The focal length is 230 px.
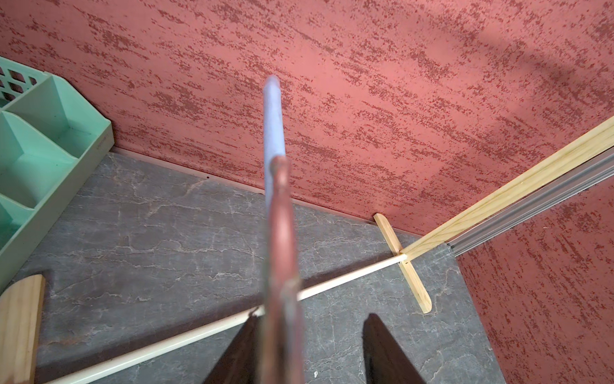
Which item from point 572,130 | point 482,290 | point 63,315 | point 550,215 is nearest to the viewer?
point 63,315

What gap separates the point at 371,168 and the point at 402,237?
8.93 inches

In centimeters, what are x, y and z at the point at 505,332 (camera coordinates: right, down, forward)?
(47.8, 31.6, 54.4)

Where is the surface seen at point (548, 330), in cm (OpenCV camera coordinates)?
(51.4, 27.6, 47.8)

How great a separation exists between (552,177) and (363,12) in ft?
1.127

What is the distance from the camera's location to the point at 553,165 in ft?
1.049

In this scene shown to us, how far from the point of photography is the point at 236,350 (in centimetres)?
7.5

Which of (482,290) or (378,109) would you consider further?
(482,290)

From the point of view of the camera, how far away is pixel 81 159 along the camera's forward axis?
32.3cm

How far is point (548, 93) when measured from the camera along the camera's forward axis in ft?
1.174

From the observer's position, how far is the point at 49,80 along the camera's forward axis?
31.8 centimetres

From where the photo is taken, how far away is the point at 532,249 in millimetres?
537

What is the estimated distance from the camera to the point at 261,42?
0.993 feet

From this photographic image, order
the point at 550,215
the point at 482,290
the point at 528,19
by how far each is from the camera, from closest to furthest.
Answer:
the point at 528,19 → the point at 550,215 → the point at 482,290

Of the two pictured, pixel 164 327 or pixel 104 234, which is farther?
pixel 104 234

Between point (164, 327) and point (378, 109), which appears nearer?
point (164, 327)

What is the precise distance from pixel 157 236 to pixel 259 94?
9.79 inches

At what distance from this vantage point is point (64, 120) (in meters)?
0.362

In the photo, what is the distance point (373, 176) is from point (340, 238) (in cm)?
14.2

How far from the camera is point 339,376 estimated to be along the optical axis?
1.134 ft

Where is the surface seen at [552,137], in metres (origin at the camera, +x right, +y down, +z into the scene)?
(0.459, -0.094, 0.423)

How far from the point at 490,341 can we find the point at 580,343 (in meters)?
0.168

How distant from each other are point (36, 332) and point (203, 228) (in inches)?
7.68
